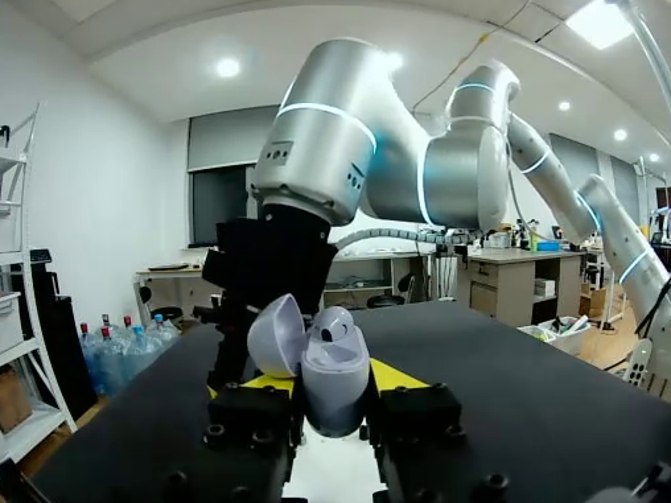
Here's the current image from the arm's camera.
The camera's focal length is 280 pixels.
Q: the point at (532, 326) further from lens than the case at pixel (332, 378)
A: Yes.
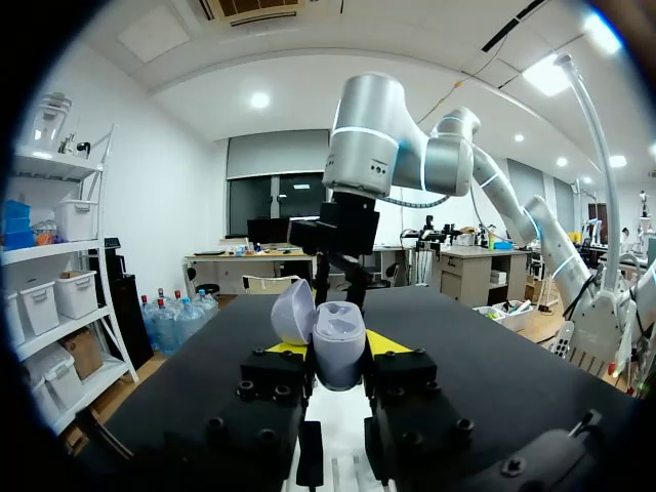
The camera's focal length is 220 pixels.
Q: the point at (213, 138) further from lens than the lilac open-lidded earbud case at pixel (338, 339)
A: Yes.
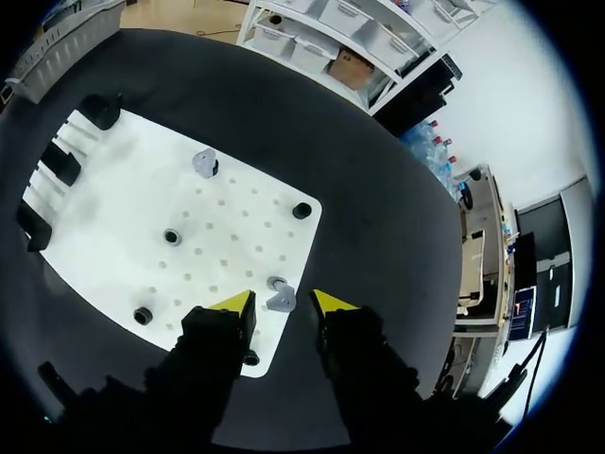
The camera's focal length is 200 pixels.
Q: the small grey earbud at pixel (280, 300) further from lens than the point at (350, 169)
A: No.
